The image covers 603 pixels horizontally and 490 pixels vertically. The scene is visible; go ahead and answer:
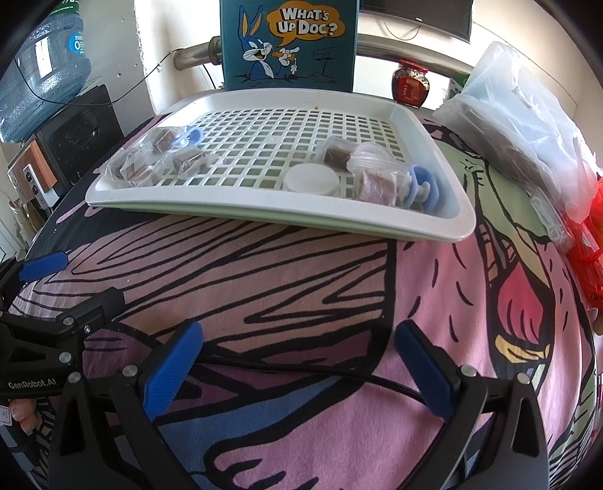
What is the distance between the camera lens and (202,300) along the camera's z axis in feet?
0.405

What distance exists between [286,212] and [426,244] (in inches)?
4.04

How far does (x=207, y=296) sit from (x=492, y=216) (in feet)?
0.843

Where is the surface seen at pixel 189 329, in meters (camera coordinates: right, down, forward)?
(-0.049, 0.034, 0.093)

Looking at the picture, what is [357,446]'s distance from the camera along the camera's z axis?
7.7 centimetres

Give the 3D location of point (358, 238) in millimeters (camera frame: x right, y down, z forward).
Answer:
(40, -10, 150)

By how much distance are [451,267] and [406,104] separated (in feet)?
1.394

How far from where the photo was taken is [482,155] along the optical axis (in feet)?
0.797

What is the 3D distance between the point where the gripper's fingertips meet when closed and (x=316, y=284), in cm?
2.1

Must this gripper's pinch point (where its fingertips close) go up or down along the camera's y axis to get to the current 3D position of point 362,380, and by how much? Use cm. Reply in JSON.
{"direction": "down", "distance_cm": 2.4}

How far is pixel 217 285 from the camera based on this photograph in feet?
0.425

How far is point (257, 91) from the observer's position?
26.8 centimetres

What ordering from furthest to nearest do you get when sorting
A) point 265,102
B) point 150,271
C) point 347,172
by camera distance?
point 265,102, point 347,172, point 150,271

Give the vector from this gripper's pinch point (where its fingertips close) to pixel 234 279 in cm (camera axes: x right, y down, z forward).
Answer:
(-3.9, -2.2, 0.3)

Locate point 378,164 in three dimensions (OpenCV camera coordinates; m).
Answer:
(0.058, -0.065, 0.152)

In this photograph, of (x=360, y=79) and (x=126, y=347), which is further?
(x=360, y=79)

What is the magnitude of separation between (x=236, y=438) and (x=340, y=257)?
0.117m

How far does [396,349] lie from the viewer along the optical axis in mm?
104

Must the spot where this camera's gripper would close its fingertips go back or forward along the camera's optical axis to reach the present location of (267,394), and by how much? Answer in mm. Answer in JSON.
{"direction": "back", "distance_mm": 35}

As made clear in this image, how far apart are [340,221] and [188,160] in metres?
0.135

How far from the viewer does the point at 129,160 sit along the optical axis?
13.8 centimetres

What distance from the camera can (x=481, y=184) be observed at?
7.79 inches

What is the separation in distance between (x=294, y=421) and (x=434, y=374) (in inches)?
2.53

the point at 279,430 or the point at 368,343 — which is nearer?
the point at 279,430

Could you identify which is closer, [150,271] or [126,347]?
[126,347]

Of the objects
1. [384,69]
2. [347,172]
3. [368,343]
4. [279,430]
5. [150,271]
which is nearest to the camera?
[279,430]

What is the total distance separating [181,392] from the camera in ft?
0.299
